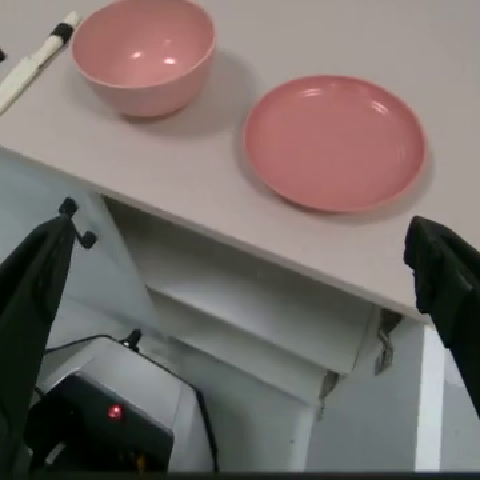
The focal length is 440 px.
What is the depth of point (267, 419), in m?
1.001
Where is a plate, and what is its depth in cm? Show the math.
Pixel: (335, 140)
Edge pixels: (244, 144), (426, 144)
Apparent span = 426 − 244 = 182 px
Physical span ≈ 16.6 cm
Depth = focal length × physical span / apparent span = 440 × 16.6 / 182 = 40.1 cm
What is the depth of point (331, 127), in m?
0.430
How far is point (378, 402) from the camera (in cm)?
45.4
